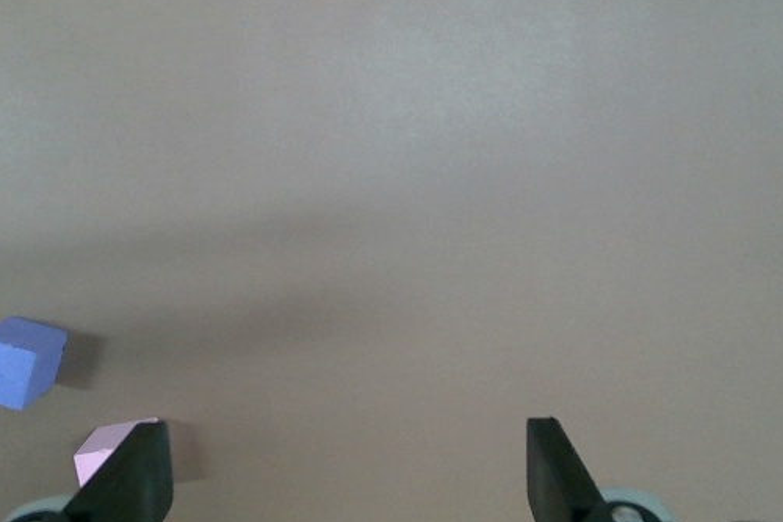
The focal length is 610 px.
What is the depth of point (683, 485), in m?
0.666
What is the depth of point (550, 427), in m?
0.140
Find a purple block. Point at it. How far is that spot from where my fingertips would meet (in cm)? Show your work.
Where the fingertips would meet: pixel (350, 427), depth ≈ 16.4 cm
Purple block: pixel (16, 362), depth ≈ 54.9 cm
Forward = object depth − fingertip depth = 54.9 − 16.4 = 38.5 cm
Right of the fingertips ≈ -33.1 cm
Down from the fingertips ≈ 8.3 cm
Distance = √(forward² + right² + down²) = √(38.5² + (-33.1)² + 8.3²) = 51.4 cm
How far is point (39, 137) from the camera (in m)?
0.589
